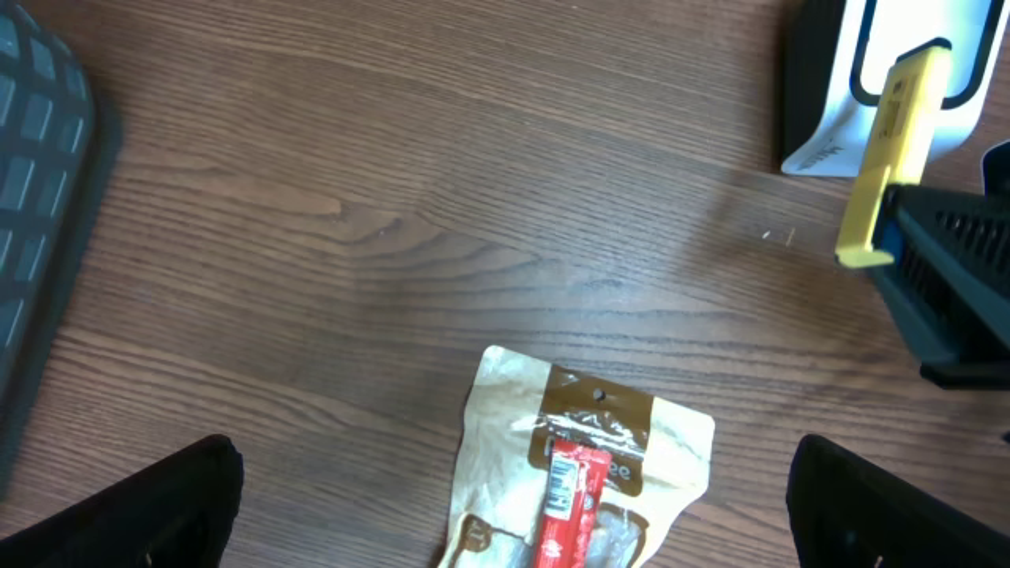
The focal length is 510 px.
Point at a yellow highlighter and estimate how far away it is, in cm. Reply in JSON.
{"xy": [903, 128], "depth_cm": 21.8}
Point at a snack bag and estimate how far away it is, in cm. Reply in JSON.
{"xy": [538, 403], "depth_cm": 31.8}
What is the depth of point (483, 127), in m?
0.336
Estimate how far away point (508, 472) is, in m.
0.305
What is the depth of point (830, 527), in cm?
7.6
